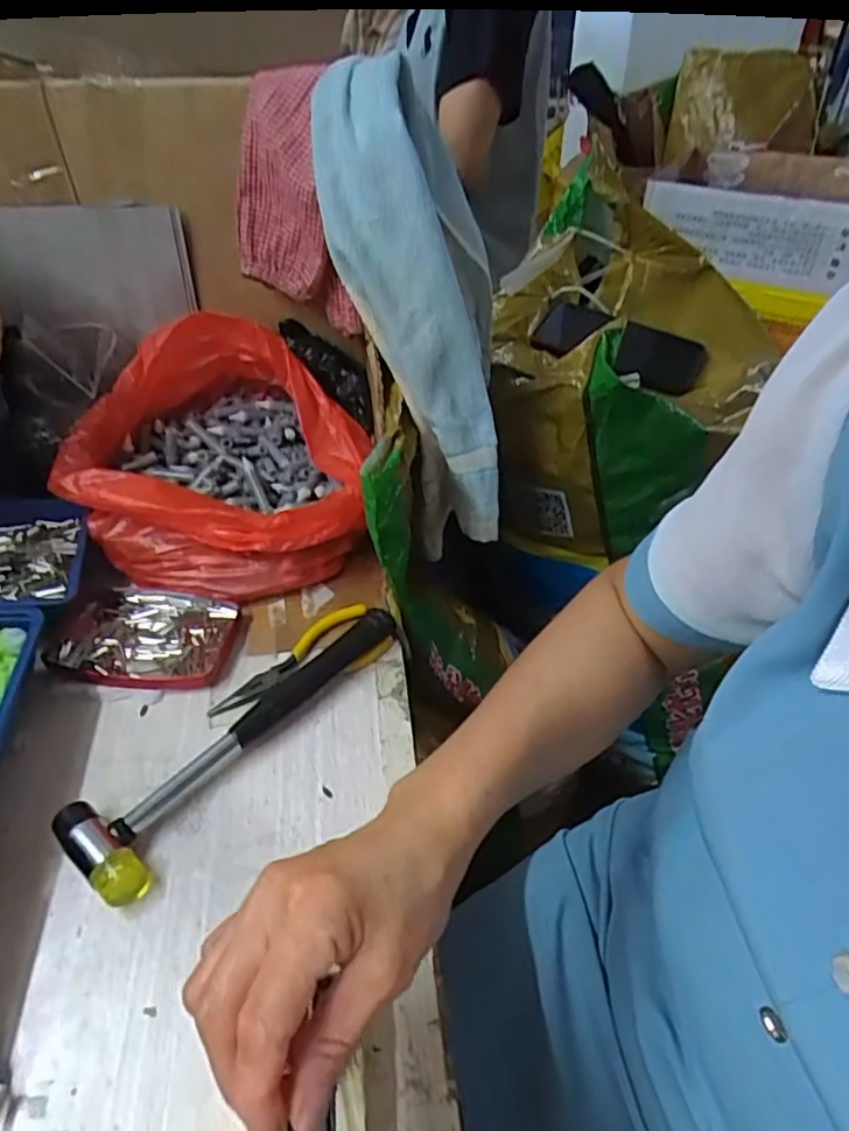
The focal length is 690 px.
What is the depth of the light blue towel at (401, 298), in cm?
53.1
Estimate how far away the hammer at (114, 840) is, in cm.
43.4
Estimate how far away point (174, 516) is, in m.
0.490
